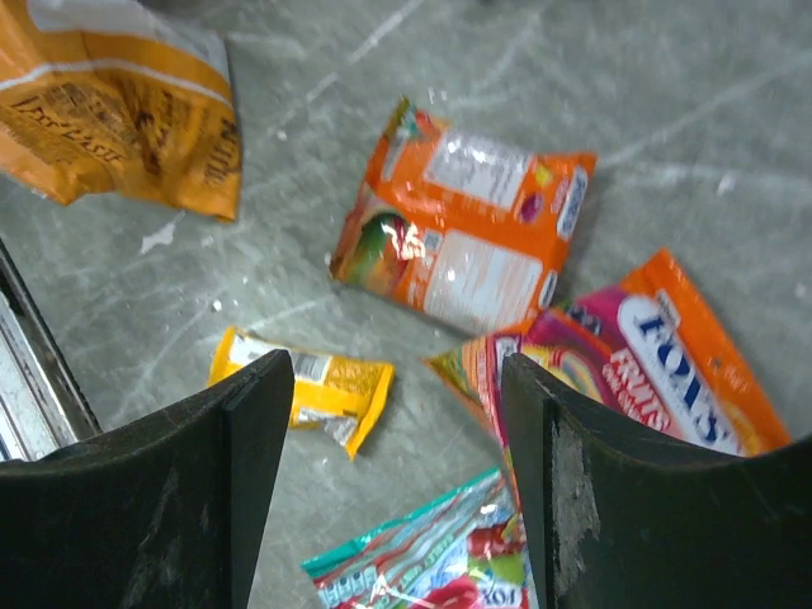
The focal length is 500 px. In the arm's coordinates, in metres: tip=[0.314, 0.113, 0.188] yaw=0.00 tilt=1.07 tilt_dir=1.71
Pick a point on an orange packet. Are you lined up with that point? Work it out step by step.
Orange packet: pixel (462, 216)
Spot straight below the gripper: (467, 371)
Offset right in the picture ≈ -0.005 m
Offset up in the picture ≈ 0.096 m
Picture right, in the arm's axes = (cos(yaw), sin(yaw)) = (cos(0.00), sin(0.00)) = (1.000, 0.000)
Picture up, in the arm's axes = (-sin(yaw), cos(yaw)) = (0.000, 1.000)
Move = offset right × picture right + offset up × picture up = -0.005 × (1.000, 0.000) + 0.096 × (0.000, 1.000) = (-0.005, 0.096) m
Target = tip + move = (0.314, 0.113) + (-0.005, 0.096) = (0.309, 0.209) m
Distance to move = √((-0.005)² + 0.096²) = 0.096 m
Lined up (within 0.02 m)? 0.096 ≥ 0.02, so no
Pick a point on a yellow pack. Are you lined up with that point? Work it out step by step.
Yellow pack: pixel (305, 387)
Spot straight below the gripper: (467, 371)
Offset right in the picture ≈ -0.111 m
Offset up in the picture ≈ -0.009 m
Picture right, in the arm's axes = (cos(yaw), sin(yaw)) = (cos(0.00), sin(0.00)) = (1.000, 0.000)
Picture up, in the arm's axes = (-sin(yaw), cos(yaw)) = (0.000, 1.000)
Move = offset right × picture right + offset up × picture up = -0.111 × (1.000, 0.000) + (-0.009) × (0.000, 1.000) = (-0.111, -0.009) m
Target = tip + move = (0.314, 0.113) + (-0.111, -0.009) = (0.203, 0.104) m
Distance to move = √((-0.111)² + (-0.009)²) = 0.111 m
Lined up (within 0.02 m)? 0.111 ≥ 0.02, so no
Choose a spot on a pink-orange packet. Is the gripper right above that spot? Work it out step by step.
Pink-orange packet: pixel (635, 368)
Spot straight below the gripper: (467, 371)
Offset right in the picture ≈ 0.089 m
Offset up in the picture ≈ 0.002 m
Picture right, in the arm's axes = (cos(yaw), sin(yaw)) = (cos(0.00), sin(0.00)) = (1.000, 0.000)
Picture up, in the arm's axes = (-sin(yaw), cos(yaw)) = (0.000, 1.000)
Move = offset right × picture right + offset up × picture up = 0.089 × (1.000, 0.000) + 0.002 × (0.000, 1.000) = (0.089, 0.002) m
Target = tip + move = (0.314, 0.113) + (0.089, 0.002) = (0.403, 0.115) m
Distance to move = √(0.089² + 0.002²) = 0.089 m
Lined up (within 0.02 m)? 0.089 ≥ 0.02, so no
